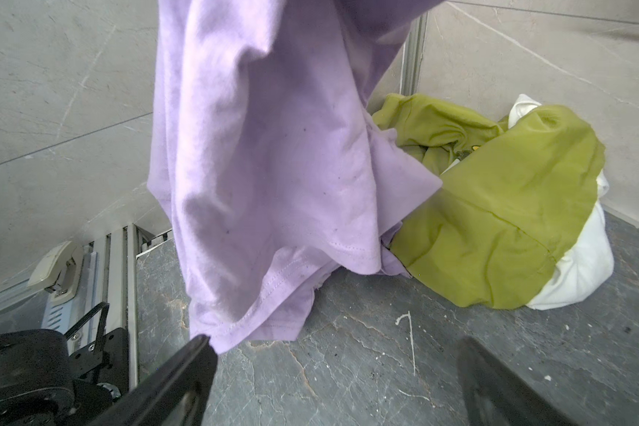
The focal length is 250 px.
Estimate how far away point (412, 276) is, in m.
0.366
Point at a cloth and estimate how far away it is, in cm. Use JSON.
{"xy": [483, 242], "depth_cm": 29.4}
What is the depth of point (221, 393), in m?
0.298
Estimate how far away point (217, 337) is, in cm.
24.7
